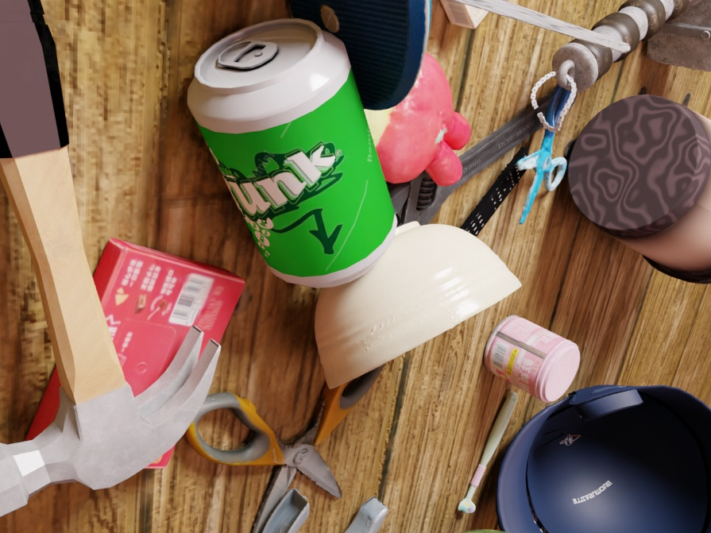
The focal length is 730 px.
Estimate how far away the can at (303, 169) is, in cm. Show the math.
Edges: (244, 28), (360, 275)
Physical span across the view ≈ 15.7 cm
Span in the image = √((360 − 244)² + (275 − 28)²) = 273 px
Depth = focal length × physical span / span in the image = 730 × 15.7 / 273 = 42.0 cm
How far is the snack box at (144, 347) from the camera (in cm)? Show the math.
Edges: (116, 238), (32, 439)
Physical span across the view ≈ 12.9 cm
Span in the image = √((116 − 32)² + (439 − 238)²) = 218 px
Depth = focal length × physical span / span in the image = 730 × 12.9 / 218 = 43.2 cm
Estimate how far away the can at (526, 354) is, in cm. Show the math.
Edges: (490, 335), (573, 380)
Physical span across the view ≈ 9.7 cm
Span in the image = √((573 − 490)² + (380 − 335)²) = 94 px
Depth = focal length × physical span / span in the image = 730 × 9.7 / 94 = 75.3 cm
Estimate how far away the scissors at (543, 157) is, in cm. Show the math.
Edges: (558, 86), (521, 223)
Physical span across the view ≈ 12.7 cm
Span in the image = √((558 − 521)² + (223 − 86)²) = 142 px
Depth = focal length × physical span / span in the image = 730 × 12.7 / 142 = 65.3 cm
